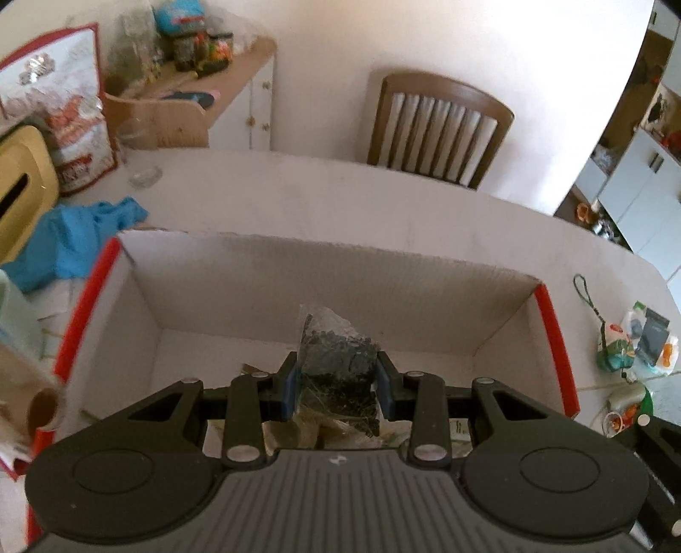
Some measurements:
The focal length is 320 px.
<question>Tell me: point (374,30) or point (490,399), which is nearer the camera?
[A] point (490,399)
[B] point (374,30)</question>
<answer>[A]</answer>
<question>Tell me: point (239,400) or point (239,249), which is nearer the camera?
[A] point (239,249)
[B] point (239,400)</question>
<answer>[B]</answer>
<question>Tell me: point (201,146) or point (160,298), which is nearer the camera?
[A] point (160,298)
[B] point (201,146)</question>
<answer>[A]</answer>
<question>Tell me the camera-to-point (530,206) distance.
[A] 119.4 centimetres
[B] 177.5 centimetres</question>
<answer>[A]</answer>
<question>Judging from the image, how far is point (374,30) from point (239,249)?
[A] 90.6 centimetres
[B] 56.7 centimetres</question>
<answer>[A]</answer>
